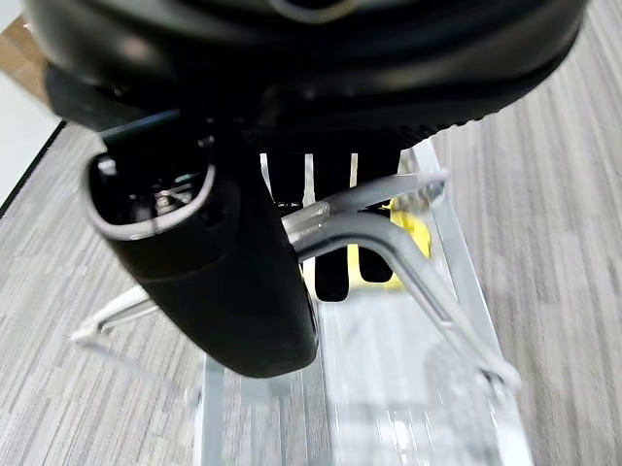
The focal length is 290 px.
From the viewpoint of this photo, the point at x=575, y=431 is 17.9 inches away.
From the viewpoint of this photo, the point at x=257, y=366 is 3.2 inches away.
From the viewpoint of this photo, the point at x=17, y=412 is 46.0 inches away.
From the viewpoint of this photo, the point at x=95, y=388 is 39.6 inches away.
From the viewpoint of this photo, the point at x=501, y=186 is 27.1 inches away.
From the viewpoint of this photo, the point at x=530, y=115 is 29.1 inches away.
